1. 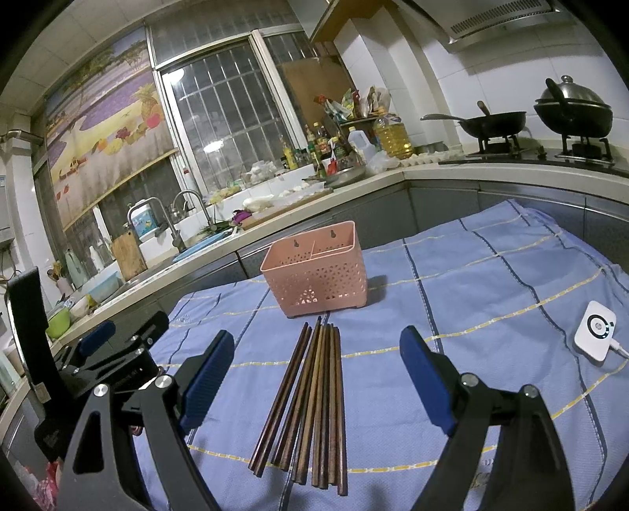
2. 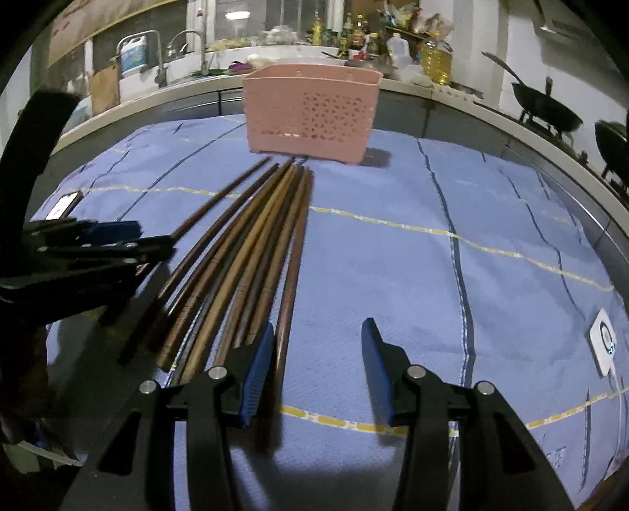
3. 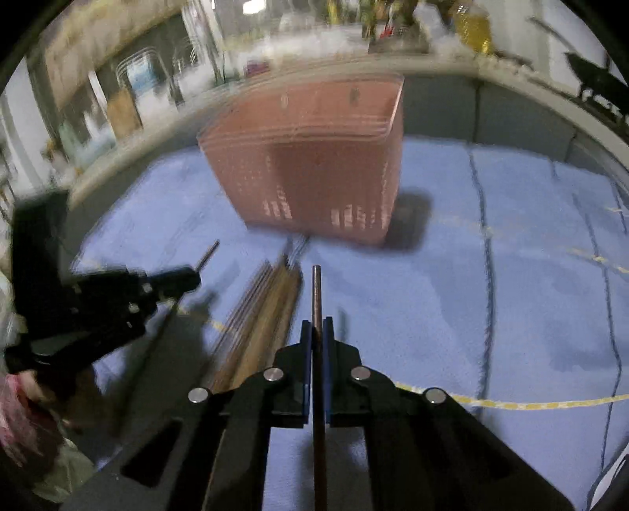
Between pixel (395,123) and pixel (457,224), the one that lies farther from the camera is pixel (457,224).
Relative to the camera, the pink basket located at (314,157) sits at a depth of 15.0 cm.
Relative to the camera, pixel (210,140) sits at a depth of 18.5 cm.
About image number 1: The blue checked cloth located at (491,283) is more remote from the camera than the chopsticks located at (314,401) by 4.5 cm.
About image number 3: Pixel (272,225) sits 23.5 cm from the camera.
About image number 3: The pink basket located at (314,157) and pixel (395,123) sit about 6.0 cm from each other.
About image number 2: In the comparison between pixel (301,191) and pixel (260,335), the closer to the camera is pixel (260,335).
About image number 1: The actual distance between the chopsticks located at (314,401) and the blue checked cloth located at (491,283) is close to 30.9 cm.
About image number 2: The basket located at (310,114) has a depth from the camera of 23.5 cm.
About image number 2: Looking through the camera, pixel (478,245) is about 18.5 cm away.
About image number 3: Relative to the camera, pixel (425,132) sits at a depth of 60.5 cm.
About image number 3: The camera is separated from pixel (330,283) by 18.8 cm.
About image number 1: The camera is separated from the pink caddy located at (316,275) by 38.1 cm.
